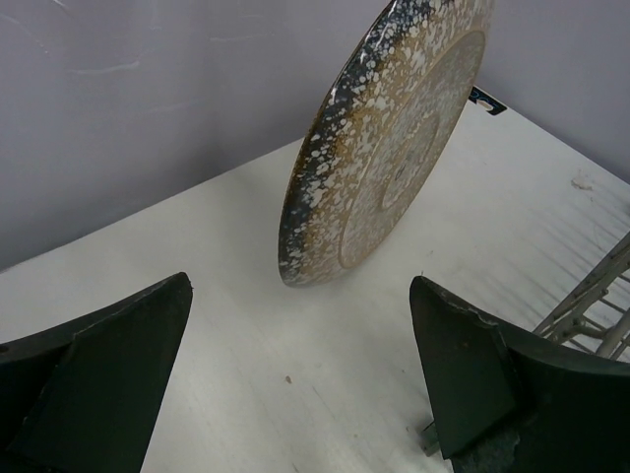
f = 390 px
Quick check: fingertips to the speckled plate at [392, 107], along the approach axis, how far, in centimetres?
9.9 centimetres
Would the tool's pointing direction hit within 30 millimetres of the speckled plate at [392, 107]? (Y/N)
N
